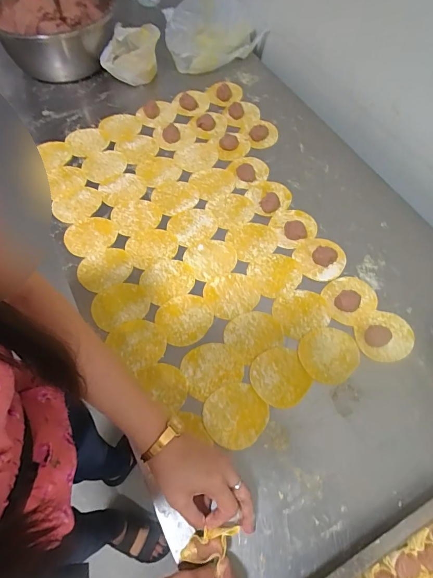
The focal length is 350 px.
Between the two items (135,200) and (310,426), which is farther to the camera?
(135,200)

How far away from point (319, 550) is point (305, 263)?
0.389 m

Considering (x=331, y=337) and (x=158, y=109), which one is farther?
(x=158, y=109)

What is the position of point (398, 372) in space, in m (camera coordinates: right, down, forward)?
(0.257, 0.117, 0.500)

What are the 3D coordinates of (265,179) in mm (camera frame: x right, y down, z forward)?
(96, -212, 690)

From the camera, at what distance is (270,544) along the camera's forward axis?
406mm

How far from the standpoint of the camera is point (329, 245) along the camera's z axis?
588mm

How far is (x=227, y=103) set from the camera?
0.772m

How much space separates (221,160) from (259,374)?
0.435 m

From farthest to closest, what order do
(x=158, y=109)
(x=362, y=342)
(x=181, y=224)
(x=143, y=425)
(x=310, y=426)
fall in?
(x=158, y=109) > (x=181, y=224) > (x=362, y=342) > (x=310, y=426) > (x=143, y=425)

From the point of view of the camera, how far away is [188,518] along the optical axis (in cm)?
37.4

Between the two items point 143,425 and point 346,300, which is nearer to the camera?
point 143,425

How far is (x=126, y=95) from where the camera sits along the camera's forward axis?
0.809 m

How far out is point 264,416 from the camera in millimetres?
473

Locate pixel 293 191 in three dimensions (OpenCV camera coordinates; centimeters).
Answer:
(14.6, -18.6, 67.4)

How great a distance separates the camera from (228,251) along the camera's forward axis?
1.970 ft

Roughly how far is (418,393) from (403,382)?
0.022 m

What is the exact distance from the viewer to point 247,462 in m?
0.445

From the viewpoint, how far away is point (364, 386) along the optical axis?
1.614ft

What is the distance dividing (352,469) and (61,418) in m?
0.355

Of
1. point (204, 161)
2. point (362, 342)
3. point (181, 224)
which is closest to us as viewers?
point (362, 342)

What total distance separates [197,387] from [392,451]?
0.264 metres

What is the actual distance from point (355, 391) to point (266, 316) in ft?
0.526
